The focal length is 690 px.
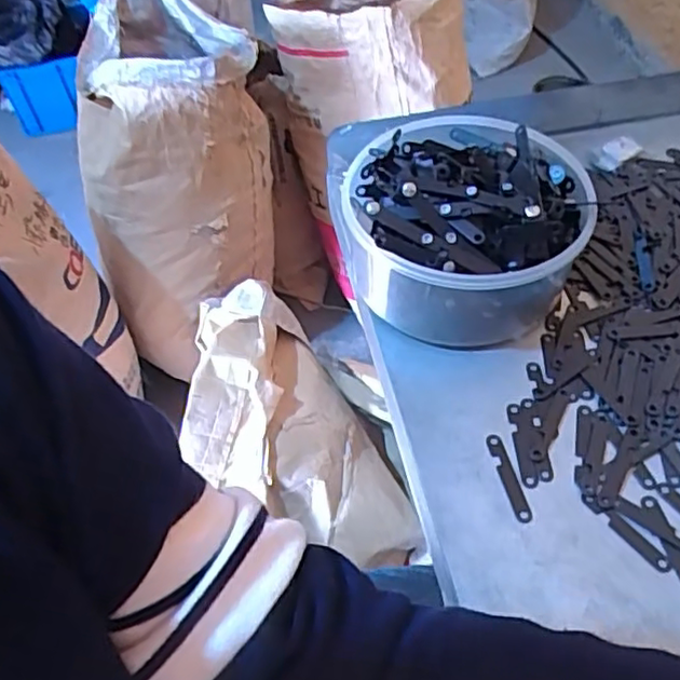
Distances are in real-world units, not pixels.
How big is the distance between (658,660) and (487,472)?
12.7 centimetres

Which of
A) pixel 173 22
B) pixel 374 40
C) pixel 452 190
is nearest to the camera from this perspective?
pixel 452 190

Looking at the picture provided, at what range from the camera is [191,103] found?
1026 mm

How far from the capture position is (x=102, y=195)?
112.3 cm

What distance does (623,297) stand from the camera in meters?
0.448

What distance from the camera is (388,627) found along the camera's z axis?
27.6 cm

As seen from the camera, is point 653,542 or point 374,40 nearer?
point 653,542

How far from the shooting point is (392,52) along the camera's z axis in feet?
3.731

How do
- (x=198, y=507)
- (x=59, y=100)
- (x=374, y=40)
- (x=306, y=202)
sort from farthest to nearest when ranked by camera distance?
(x=59, y=100) → (x=306, y=202) → (x=374, y=40) → (x=198, y=507)

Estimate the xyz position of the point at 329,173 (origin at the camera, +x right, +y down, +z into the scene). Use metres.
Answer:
(-0.008, -0.130, 0.537)

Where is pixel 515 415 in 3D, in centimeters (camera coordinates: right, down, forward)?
(10.1, 4.3, 39.8)

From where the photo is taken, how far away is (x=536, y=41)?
8.396ft

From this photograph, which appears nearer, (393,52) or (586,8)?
(393,52)

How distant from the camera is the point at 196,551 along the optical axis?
242 mm

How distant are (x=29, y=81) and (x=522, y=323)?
1.951 metres

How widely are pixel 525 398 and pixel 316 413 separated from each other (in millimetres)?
707

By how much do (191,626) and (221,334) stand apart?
0.925 metres

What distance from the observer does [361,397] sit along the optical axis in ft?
3.756

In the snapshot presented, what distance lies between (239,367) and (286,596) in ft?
2.681

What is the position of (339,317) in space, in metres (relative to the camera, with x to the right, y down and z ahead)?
(-0.001, -0.050, 1.554)

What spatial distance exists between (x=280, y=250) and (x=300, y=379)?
1.775 ft

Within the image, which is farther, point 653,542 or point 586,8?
point 586,8

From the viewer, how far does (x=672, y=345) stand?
0.416m
